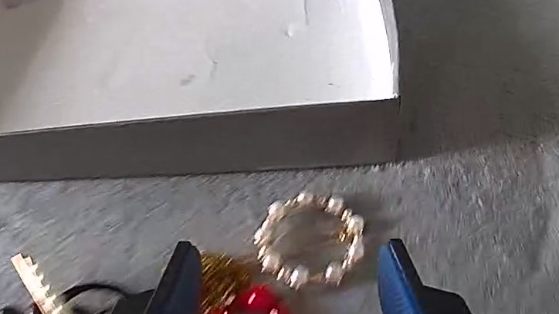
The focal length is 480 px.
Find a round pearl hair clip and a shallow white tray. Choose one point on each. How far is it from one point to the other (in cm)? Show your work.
Round pearl hair clip: pixel (293, 275), depth ~ 15.9 cm
Shallow white tray: pixel (242, 42), depth ~ 25.4 cm
Offset across the image ~ 10.3 cm
Depth offset = 25.4 - 15.9 = 9.5 cm
Straight-line distance = sqrt(offset across the image**2 + depth offset**2) = sqrt(10.3**2 + 9.5**2) = 14.0 cm
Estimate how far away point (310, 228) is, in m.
0.175
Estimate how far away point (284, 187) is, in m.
0.191
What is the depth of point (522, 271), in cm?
15.0
